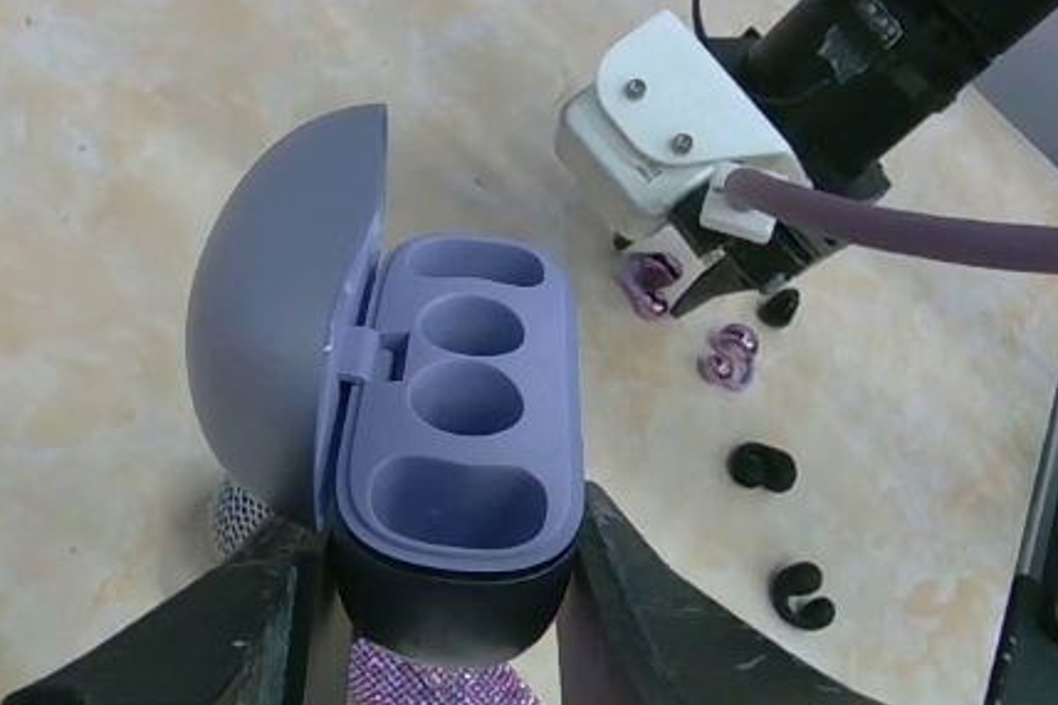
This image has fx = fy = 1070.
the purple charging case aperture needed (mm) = 58
